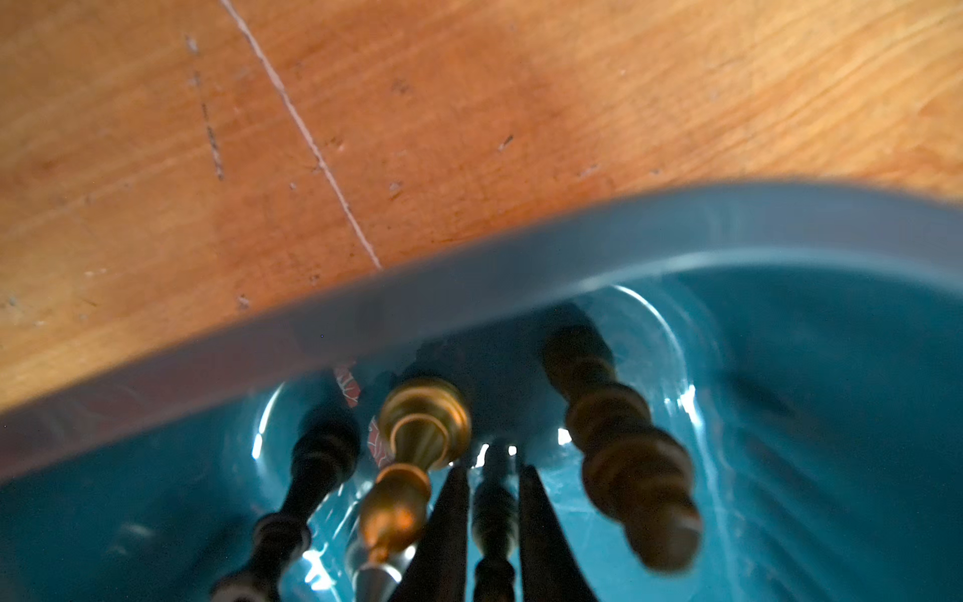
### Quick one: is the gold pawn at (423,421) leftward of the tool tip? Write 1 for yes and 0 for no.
1

